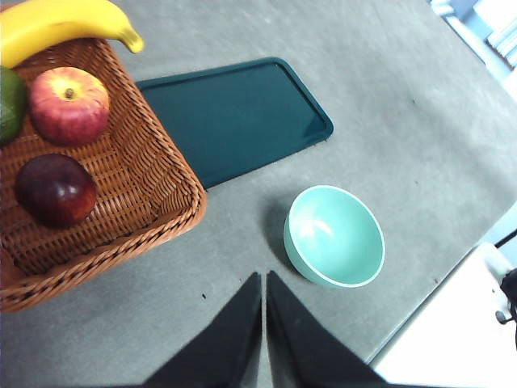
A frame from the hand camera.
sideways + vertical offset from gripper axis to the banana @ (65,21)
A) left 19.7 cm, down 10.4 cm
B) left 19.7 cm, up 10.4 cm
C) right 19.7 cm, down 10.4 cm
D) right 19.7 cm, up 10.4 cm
B
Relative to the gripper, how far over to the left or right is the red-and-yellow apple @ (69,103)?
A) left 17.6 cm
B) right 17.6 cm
A
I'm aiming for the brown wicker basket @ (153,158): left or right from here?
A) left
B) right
A
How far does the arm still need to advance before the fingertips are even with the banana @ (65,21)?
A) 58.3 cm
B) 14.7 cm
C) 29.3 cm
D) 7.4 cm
C
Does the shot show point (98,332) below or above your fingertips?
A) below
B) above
A
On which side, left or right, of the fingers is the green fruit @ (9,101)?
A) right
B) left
B
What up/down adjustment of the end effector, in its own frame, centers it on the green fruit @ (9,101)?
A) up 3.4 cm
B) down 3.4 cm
A
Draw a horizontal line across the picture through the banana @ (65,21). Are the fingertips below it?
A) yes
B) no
A
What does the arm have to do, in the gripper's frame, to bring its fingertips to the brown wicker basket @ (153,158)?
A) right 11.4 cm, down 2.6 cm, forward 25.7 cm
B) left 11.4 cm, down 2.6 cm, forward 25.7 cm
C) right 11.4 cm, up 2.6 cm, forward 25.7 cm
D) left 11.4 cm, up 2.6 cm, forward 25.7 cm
B
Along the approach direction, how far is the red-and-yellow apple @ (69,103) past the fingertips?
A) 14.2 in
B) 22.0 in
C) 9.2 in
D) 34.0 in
C
